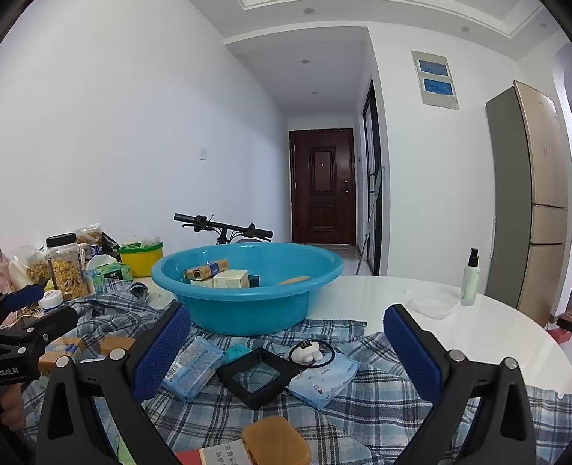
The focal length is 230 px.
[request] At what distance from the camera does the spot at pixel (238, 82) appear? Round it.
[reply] approx. 1.9 meters
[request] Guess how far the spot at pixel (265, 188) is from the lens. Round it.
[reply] approx. 2.9 meters
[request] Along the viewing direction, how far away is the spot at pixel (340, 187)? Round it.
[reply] approx. 4.1 meters
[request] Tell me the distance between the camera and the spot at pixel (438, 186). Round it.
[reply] approx. 1.3 meters
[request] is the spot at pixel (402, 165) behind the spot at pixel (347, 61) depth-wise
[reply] no
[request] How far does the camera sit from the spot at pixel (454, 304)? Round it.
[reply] approx. 0.4 meters
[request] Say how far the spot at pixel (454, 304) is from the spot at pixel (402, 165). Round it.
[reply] approx. 1.3 meters
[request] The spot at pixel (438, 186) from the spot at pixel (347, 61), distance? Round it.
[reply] approx. 1.7 meters
